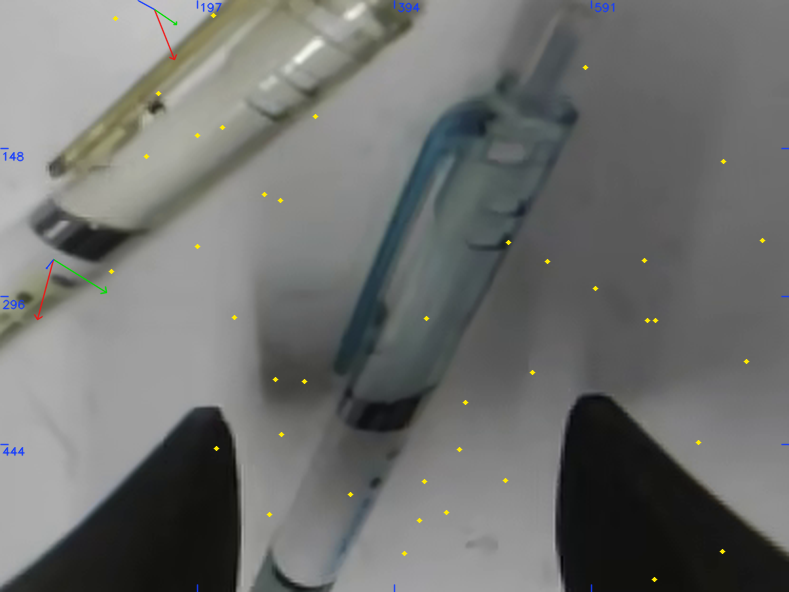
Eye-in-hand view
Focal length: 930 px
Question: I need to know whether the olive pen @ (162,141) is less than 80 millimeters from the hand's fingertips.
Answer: yep

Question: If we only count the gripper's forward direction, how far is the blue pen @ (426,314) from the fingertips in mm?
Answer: 10 millimeters

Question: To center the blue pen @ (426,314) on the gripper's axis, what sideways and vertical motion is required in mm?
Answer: right: 4 millimeters, up: 18 millimeters

